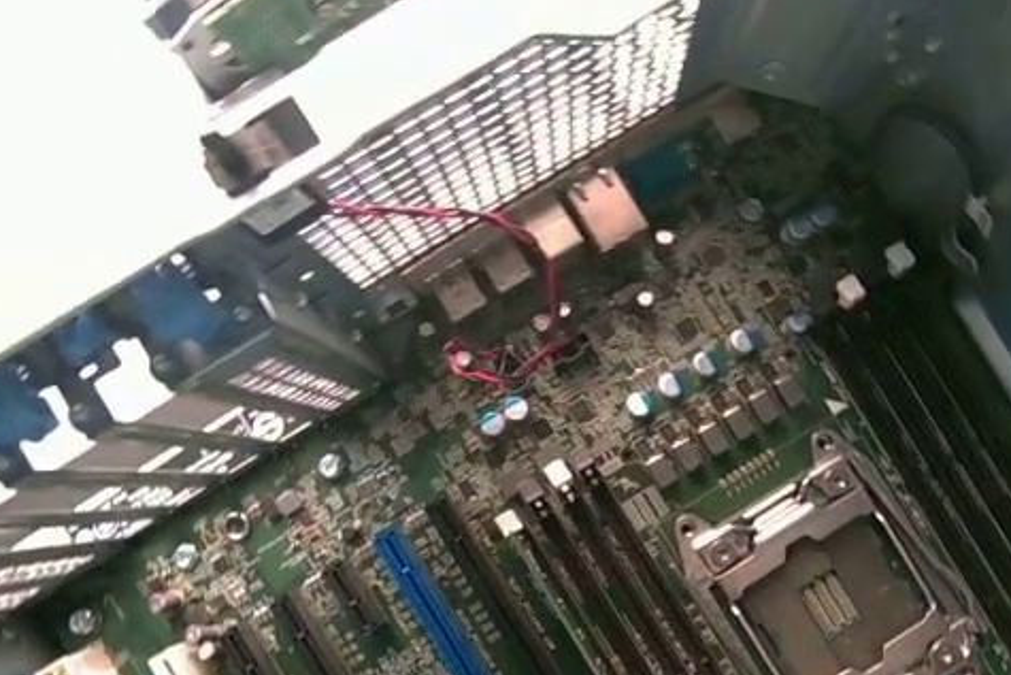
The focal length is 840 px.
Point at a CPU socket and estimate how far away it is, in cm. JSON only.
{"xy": [841, 614], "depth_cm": 29.0}
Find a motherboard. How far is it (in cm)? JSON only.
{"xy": [760, 561], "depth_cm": 28.2}
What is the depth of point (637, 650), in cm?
28.4
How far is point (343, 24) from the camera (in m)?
0.272
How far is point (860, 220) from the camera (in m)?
0.295
